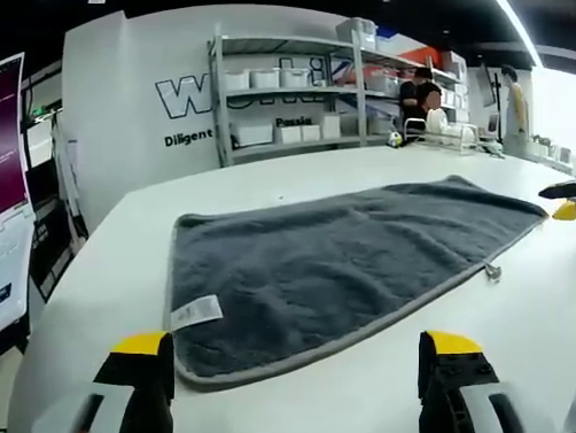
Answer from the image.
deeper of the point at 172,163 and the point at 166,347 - the point at 172,163
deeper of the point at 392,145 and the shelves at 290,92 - the shelves at 290,92
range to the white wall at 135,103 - 200 centimetres
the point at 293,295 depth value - 23 centimetres
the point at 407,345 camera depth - 16 centimetres
